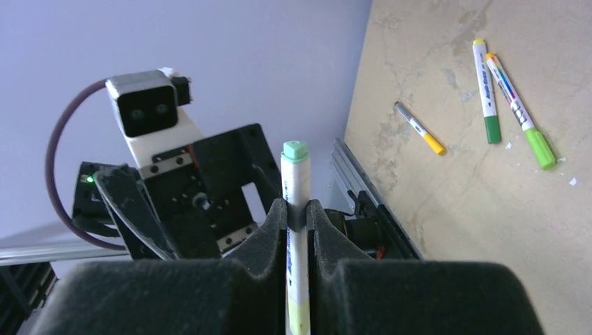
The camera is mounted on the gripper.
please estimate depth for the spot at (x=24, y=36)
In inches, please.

Roughly 21in.

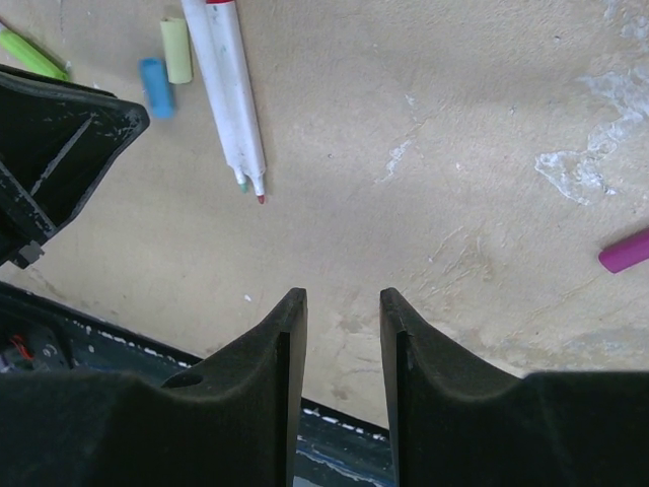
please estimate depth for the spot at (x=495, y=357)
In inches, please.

Roughly 11in.

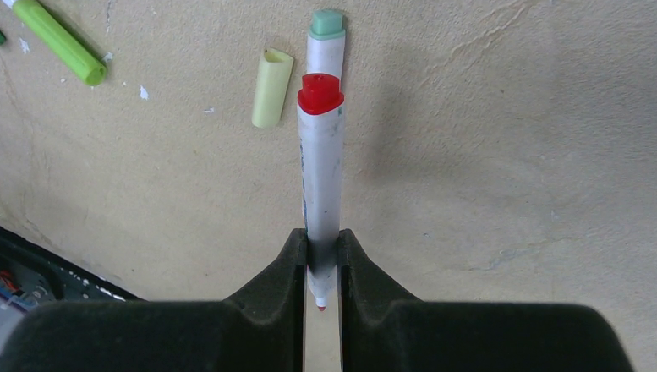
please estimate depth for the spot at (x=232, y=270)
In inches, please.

Roughly 10in.

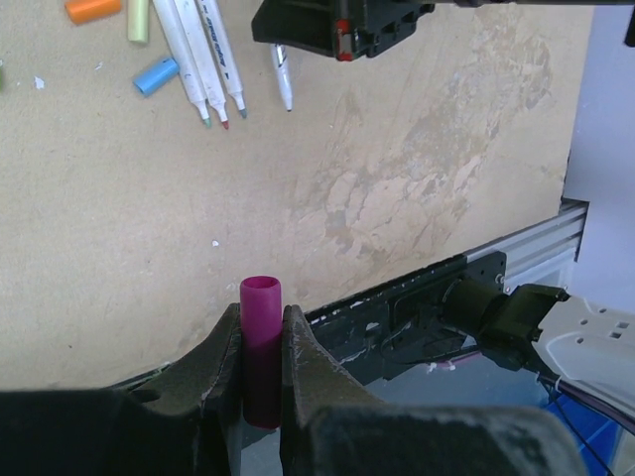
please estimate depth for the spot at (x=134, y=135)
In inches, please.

Roughly 11in.

